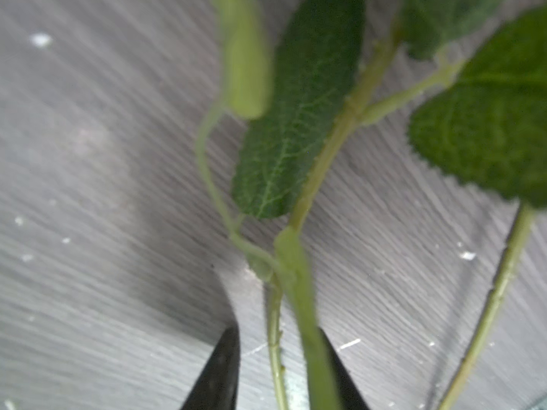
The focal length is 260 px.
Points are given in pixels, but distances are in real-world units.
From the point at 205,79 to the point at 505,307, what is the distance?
0.15 m

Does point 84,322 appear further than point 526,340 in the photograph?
No

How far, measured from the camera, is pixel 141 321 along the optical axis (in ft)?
0.28

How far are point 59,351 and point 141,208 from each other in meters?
0.06

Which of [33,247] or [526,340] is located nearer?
[33,247]

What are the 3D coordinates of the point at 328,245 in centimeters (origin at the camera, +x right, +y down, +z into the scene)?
(1.8, 1.2, 8.6)

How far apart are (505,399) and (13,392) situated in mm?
251

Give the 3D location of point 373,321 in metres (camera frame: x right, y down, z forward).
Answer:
(0.041, 0.045, 0.107)

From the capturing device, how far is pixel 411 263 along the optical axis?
96mm

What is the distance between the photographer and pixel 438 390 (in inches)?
5.61

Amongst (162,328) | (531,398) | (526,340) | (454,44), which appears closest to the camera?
(454,44)

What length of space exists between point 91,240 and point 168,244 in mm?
20

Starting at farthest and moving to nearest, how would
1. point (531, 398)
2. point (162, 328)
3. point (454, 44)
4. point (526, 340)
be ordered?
1. point (531, 398)
2. point (526, 340)
3. point (162, 328)
4. point (454, 44)

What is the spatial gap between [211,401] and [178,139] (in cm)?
6.0

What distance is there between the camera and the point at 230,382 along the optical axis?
77mm

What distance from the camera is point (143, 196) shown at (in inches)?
2.67

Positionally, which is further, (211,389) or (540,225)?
(540,225)

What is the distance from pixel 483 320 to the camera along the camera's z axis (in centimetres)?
12.1

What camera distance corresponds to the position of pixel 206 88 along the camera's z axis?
5.9cm

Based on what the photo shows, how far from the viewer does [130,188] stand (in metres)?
0.07

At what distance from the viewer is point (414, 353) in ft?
0.40

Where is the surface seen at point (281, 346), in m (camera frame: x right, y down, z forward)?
(0.003, 0.053, 0.104)

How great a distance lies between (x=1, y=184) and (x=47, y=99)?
0.078 ft
